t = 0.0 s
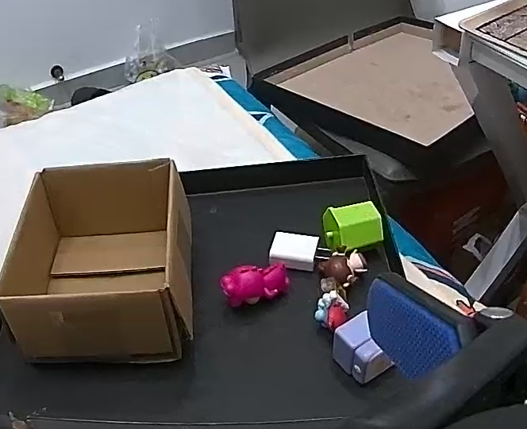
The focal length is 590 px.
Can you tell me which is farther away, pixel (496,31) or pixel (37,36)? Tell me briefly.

It would be pixel (37,36).

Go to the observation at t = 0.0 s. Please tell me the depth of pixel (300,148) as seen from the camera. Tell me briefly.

82.5 cm or so.

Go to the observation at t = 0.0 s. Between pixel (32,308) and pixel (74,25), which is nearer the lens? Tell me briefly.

Pixel (32,308) is closer.

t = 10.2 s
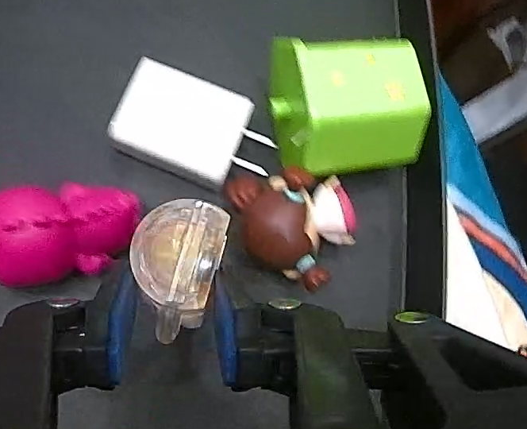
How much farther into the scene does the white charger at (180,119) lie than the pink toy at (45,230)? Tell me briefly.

That's about 3.2 cm.

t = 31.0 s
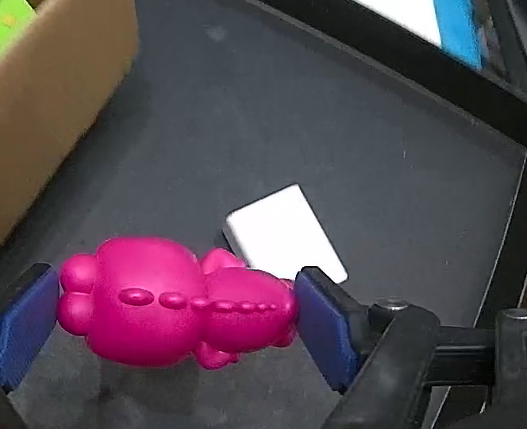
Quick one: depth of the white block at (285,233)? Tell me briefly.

About 26.3 cm from the camera.

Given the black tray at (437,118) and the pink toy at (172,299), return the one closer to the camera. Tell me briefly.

It looks like the pink toy is nearer.

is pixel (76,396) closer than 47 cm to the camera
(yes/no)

yes

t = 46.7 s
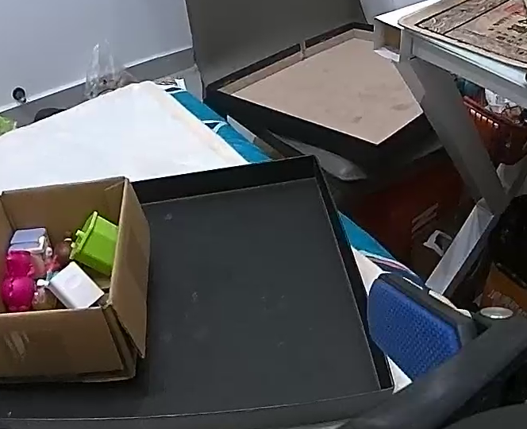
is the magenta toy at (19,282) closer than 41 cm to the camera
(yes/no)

no

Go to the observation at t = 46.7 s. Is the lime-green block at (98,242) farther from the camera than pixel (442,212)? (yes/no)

no

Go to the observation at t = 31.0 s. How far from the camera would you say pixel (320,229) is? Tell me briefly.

Looks like 26.7 cm.

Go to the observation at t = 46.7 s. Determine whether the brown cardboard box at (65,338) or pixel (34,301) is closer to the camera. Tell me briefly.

Looks like the brown cardboard box at (65,338).

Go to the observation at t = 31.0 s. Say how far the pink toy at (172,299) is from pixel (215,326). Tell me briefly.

~1.3 cm

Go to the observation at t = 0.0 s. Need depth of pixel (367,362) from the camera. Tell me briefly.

Pixel (367,362) sits about 49.9 cm away.

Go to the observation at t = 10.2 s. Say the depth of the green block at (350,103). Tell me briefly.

About 21.1 cm.

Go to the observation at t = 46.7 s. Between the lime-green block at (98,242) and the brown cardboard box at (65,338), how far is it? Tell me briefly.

That's roughly 15.1 cm.

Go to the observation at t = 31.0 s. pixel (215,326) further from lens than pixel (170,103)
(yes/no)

no

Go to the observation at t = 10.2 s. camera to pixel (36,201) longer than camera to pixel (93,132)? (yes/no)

no

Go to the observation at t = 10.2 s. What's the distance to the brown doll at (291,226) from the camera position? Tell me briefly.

The depth is 22.2 cm.

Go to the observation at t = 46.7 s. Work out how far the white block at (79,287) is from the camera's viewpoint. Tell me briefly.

It's 58.8 cm away.

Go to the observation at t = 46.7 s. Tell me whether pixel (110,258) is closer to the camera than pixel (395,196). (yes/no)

yes

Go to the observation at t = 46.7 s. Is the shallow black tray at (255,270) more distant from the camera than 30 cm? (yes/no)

yes

